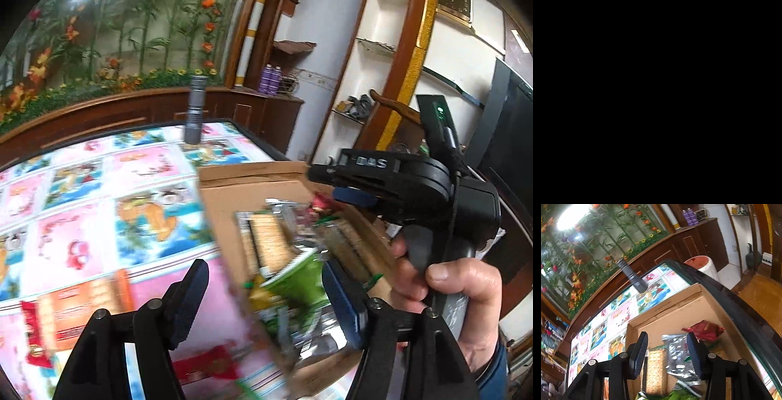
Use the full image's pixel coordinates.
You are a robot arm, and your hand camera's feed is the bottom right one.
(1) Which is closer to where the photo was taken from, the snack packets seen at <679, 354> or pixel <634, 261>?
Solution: snack packets seen at <679, 354>
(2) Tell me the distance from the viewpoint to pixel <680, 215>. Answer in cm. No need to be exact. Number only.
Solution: 102
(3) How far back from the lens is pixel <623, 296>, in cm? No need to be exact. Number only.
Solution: 49
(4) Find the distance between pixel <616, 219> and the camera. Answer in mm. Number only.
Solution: 884
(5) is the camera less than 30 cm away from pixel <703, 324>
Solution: yes
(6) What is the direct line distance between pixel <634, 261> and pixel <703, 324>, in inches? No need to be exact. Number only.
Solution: 45
